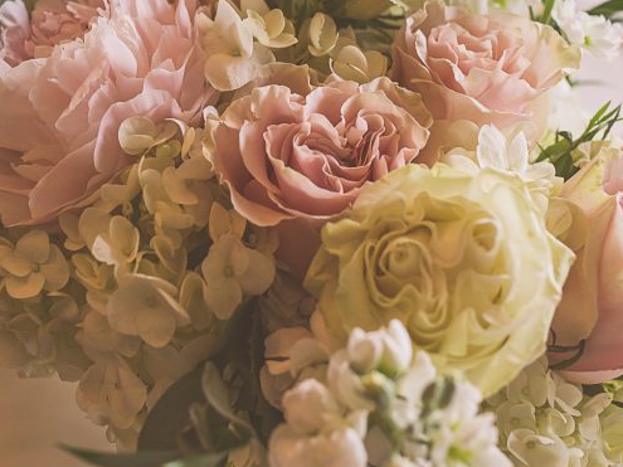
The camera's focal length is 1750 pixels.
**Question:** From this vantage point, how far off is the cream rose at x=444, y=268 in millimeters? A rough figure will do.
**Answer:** Close to 577 millimeters.

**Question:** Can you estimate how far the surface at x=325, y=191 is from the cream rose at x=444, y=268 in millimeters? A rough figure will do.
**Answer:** I get 52 millimeters.

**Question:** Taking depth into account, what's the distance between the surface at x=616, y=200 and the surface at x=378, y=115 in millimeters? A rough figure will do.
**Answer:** They're about 88 millimeters apart.

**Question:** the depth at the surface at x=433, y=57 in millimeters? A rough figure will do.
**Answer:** I'd say 643 millimeters.

